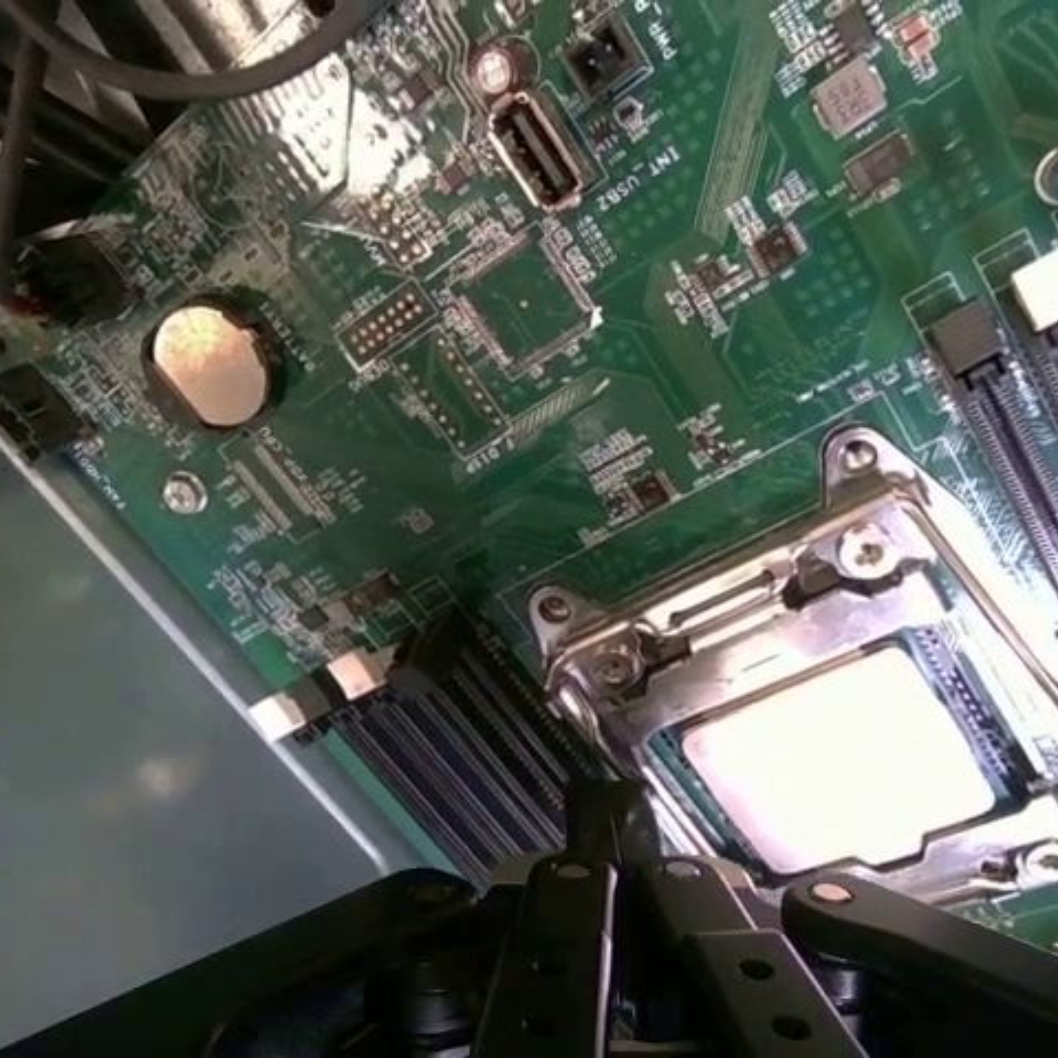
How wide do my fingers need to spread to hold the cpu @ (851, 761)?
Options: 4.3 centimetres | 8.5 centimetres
4.3 centimetres
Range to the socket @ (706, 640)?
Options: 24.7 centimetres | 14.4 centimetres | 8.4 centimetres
14.4 centimetres
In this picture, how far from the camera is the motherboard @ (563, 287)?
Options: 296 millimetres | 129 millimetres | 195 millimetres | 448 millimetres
129 millimetres
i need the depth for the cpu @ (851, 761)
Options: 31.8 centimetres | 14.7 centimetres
14.7 centimetres
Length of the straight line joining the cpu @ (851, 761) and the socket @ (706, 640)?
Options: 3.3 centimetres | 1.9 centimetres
3.3 centimetres
